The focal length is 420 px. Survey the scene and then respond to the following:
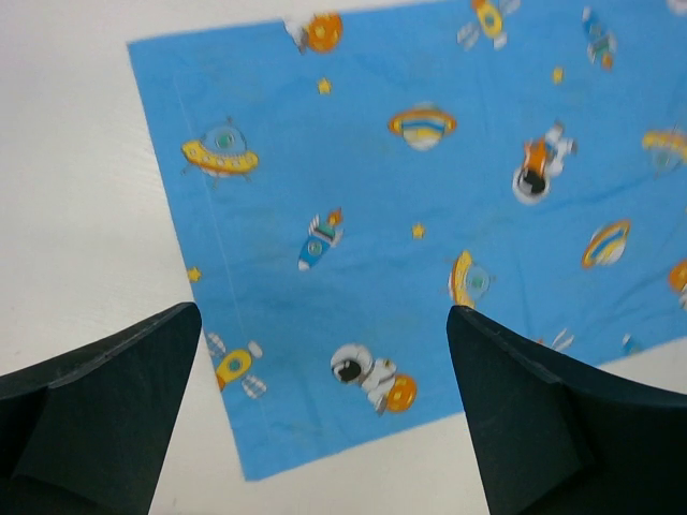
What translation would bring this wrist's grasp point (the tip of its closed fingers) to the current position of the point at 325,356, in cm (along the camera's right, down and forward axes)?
(-0.6, 6.1, 20.3)

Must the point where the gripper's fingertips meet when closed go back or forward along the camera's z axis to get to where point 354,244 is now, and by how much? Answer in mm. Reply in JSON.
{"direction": "forward", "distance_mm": 198}

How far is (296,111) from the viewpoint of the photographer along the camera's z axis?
32.9cm

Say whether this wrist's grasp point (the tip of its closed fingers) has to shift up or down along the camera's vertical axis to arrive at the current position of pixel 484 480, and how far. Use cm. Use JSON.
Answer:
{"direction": "down", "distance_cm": 4.3}

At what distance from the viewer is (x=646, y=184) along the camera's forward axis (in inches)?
15.53

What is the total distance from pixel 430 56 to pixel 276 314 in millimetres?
248

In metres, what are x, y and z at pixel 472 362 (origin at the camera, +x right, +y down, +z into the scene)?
(0.039, 0.029, 0.123)

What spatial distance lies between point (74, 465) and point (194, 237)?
0.258 m

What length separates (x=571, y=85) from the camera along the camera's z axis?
0.371 metres

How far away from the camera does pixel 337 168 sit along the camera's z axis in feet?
1.113

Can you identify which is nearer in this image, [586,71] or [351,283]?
[351,283]

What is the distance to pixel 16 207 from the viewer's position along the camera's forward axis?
29.9cm

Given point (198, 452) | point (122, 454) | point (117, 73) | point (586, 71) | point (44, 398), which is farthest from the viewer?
point (586, 71)

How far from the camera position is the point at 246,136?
323mm

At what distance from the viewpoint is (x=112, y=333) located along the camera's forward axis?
319 millimetres

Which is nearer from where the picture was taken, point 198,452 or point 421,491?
point 198,452

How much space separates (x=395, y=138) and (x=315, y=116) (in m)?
0.069

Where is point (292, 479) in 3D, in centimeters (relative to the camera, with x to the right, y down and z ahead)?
(-4.0, 18.5, 35.9)

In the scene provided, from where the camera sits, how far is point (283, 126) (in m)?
0.328

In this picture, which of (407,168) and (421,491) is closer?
(407,168)

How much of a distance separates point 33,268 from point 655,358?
22.19 inches

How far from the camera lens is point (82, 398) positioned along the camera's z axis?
0.082 metres

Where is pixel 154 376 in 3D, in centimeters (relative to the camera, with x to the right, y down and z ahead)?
(-5.0, 3.0, 11.3)

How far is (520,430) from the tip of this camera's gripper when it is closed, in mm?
76

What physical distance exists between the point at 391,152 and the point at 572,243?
0.192 metres

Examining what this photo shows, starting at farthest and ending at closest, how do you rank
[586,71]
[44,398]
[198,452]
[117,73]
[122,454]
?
1. [586,71]
2. [198,452]
3. [117,73]
4. [122,454]
5. [44,398]

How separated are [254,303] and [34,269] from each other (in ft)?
0.532
